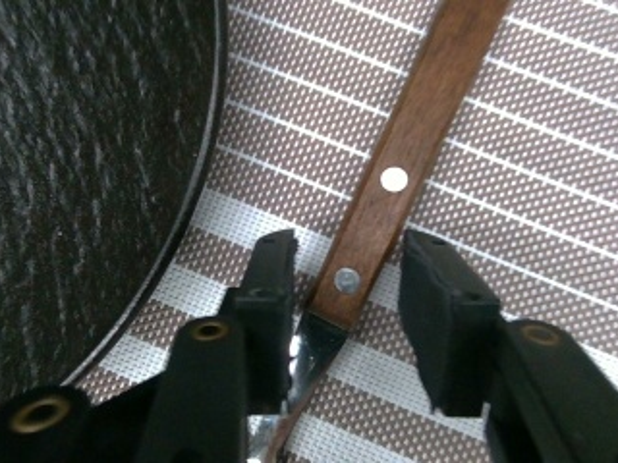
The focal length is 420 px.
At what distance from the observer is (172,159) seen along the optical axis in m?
0.099

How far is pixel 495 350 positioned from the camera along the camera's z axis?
0.069m

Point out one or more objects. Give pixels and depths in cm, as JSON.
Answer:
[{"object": "placemat", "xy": [572, 145], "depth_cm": 11.8}, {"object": "wooden handle", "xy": [398, 155], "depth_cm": 10.8}]

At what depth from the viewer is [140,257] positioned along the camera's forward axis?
0.319 ft

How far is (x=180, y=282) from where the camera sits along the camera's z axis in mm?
119

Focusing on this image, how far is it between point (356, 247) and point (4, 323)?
89mm

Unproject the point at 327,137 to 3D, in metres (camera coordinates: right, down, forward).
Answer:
(0.005, -0.027, 0.120)

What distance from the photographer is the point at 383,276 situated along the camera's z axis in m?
0.117

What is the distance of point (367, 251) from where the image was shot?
0.092m

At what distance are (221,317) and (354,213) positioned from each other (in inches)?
1.86

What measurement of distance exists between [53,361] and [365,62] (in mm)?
112

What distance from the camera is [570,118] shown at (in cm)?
11.8

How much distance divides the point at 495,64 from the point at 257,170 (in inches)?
2.93

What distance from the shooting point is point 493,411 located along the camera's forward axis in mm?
69

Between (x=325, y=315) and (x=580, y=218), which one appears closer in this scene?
(x=325, y=315)

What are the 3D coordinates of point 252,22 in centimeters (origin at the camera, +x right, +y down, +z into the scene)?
(-1.7, -6.2, 12.3)

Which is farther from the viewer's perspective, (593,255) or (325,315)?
(593,255)
